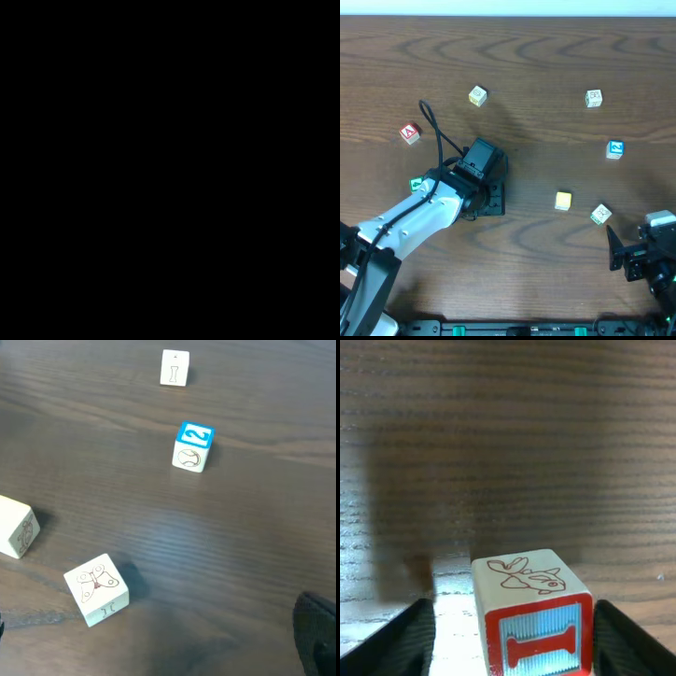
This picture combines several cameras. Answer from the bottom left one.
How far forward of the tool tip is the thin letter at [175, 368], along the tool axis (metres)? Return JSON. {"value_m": 0.306}
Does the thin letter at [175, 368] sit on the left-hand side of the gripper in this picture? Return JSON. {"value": false}
